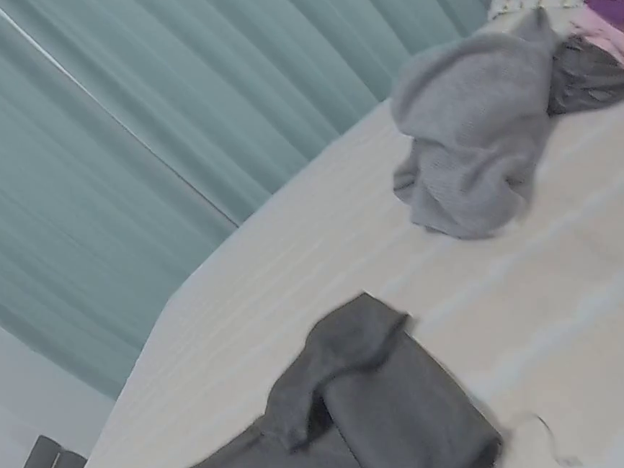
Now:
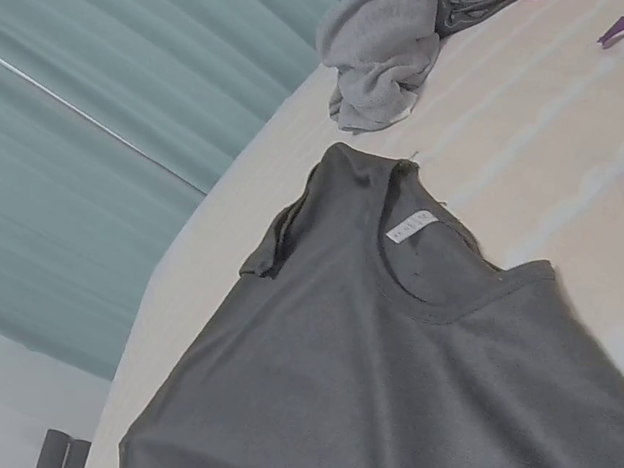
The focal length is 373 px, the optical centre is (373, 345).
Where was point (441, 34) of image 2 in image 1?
[551, 112]
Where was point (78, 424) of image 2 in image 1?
[71, 437]
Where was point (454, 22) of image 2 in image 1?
[570, 100]
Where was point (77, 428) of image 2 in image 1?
[70, 441]
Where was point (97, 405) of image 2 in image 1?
[95, 423]
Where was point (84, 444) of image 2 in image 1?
[77, 459]
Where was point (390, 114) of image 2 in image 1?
[491, 224]
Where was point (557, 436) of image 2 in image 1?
out of view
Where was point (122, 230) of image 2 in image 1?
[143, 248]
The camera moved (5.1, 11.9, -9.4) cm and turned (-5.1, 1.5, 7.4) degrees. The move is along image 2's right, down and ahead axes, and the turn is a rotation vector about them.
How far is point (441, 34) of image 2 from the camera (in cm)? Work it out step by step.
Match in image 1: (551, 112)
Lens distortion: too large to triangulate
Depth ≈ 39.8 cm
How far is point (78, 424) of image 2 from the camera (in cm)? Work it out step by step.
Match in image 1: (71, 437)
Lens distortion: too large to triangulate
Depth ≈ 201.9 cm
